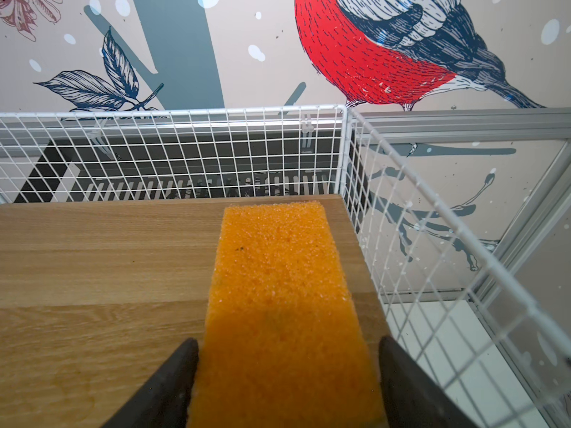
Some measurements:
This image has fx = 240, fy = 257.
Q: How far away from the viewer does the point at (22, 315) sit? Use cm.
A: 13.1 cm
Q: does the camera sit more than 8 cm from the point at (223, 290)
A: yep
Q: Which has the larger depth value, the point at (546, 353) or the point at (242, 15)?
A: the point at (546, 353)
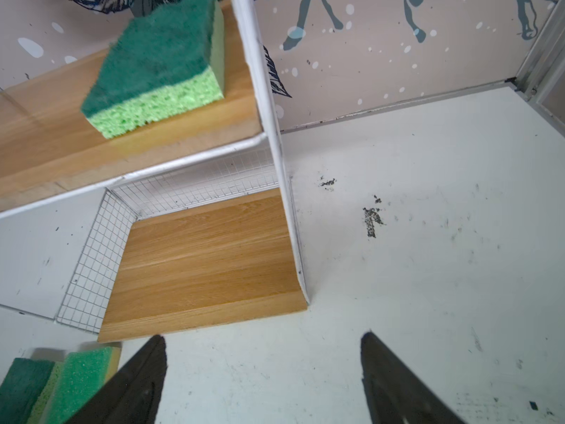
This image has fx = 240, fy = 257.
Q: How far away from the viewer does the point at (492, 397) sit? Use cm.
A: 23.9 cm
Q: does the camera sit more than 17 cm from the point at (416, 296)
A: yep
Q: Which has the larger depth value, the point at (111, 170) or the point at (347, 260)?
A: the point at (347, 260)
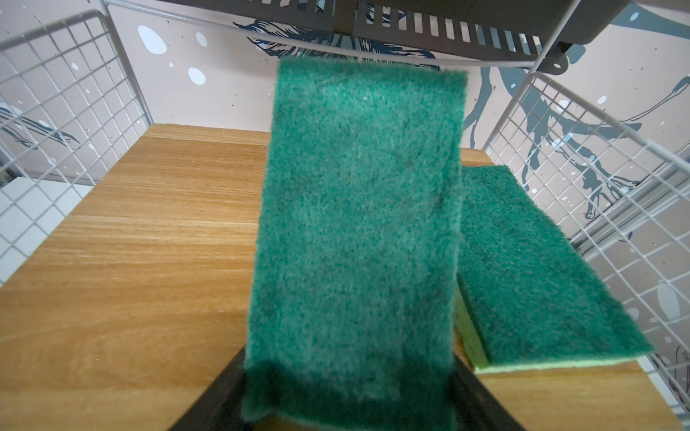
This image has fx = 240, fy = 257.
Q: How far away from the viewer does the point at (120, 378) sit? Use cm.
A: 9.0 cm
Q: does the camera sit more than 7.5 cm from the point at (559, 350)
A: yep
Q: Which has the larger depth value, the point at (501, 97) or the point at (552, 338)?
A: the point at (501, 97)
